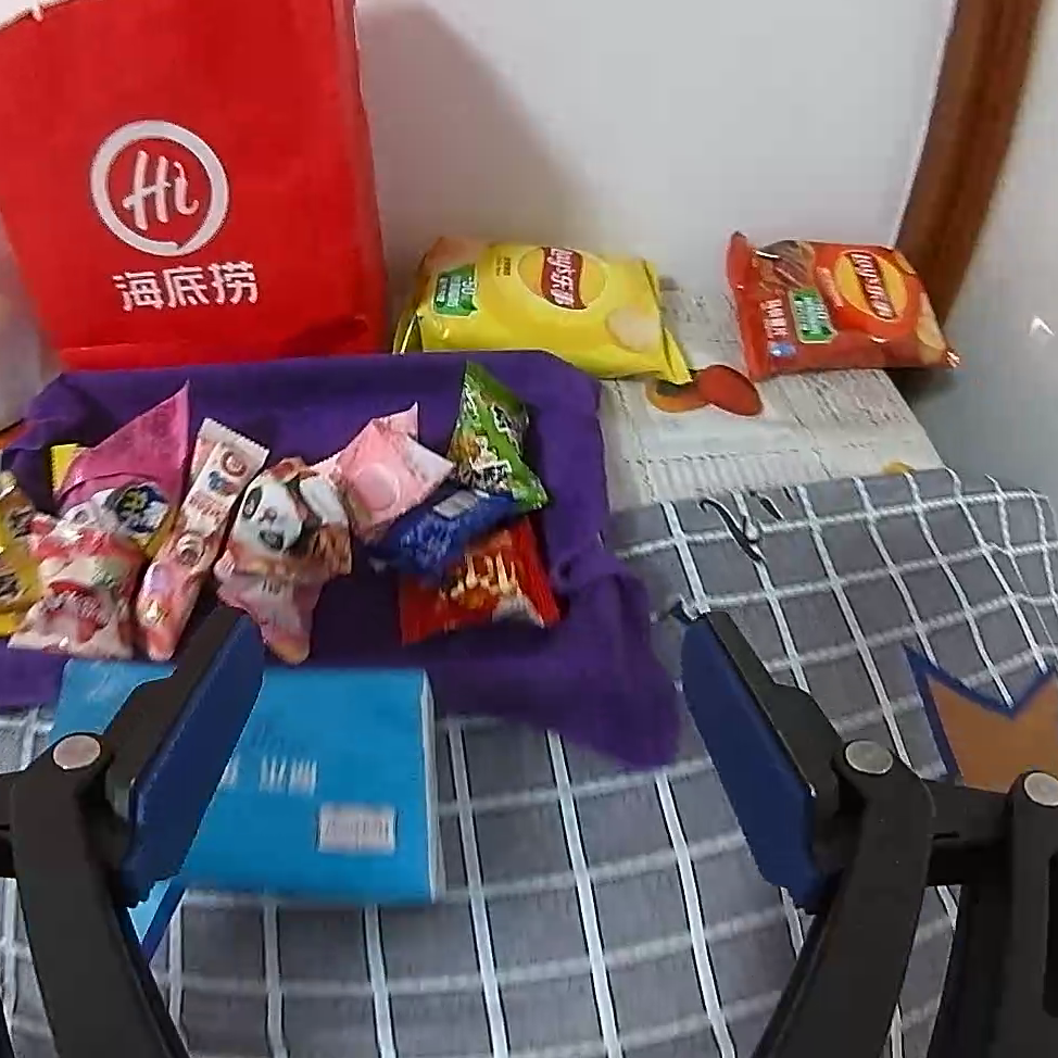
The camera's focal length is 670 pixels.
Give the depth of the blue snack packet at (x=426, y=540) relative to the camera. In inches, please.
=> Depth: 11.7 inches.
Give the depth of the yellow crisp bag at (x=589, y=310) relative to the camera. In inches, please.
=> Depth: 16.8 inches.
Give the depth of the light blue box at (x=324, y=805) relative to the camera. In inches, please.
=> Depth: 7.8 inches.
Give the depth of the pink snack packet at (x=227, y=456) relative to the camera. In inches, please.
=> Depth: 13.0 inches.
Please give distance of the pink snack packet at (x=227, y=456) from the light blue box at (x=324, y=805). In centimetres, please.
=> Roughly 19.1 centimetres.
